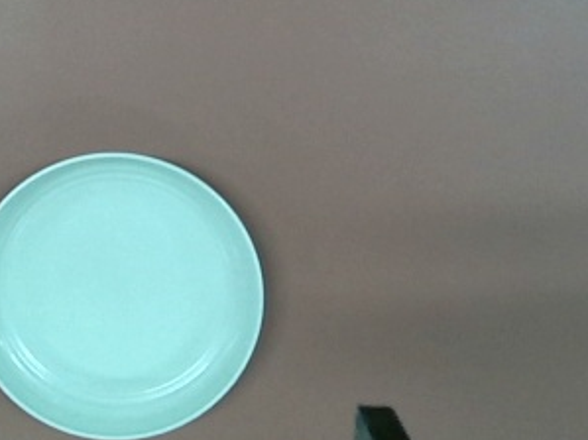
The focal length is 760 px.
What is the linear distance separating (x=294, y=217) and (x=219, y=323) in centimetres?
9.0

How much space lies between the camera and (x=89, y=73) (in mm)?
495

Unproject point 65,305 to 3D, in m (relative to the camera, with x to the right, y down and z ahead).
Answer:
(-0.158, 0.060, 0.520)

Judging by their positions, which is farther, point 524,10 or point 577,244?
point 577,244

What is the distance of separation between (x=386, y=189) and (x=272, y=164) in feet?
0.265

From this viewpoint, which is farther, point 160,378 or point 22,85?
point 160,378

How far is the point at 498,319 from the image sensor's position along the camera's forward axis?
569 millimetres

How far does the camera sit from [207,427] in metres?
0.558

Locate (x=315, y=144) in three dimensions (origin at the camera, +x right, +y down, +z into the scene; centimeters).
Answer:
(1.4, -5.2, 52.5)

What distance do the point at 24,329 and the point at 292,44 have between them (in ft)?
0.883

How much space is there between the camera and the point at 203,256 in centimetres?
52.4

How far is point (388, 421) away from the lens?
0.469 ft

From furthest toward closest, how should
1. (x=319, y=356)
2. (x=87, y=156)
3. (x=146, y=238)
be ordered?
1. (x=319, y=356)
2. (x=146, y=238)
3. (x=87, y=156)

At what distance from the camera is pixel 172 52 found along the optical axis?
49.9 centimetres

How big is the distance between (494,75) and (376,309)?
0.180 m

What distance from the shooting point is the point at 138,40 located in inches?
19.47

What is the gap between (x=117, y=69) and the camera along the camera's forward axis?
1.630ft

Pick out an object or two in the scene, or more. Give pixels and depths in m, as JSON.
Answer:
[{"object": "green plate", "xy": [115, 295], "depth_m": 0.524}]
